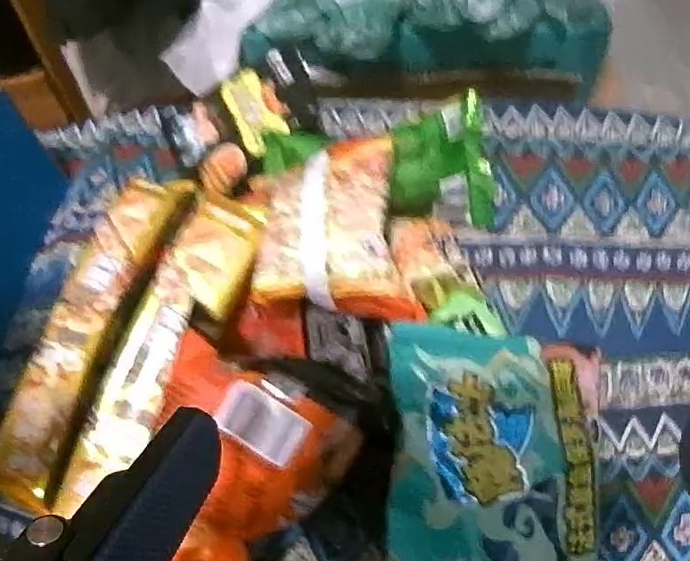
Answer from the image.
Report the depth value at the spot at pixel <558, 384>. No need to be exact.
9 in or so.
How far is the teal bag at <485, 505> from where the picture was taken? No need to be exact. If something is missing from the image, reply skip.
It's roughly 8 in from the lens.
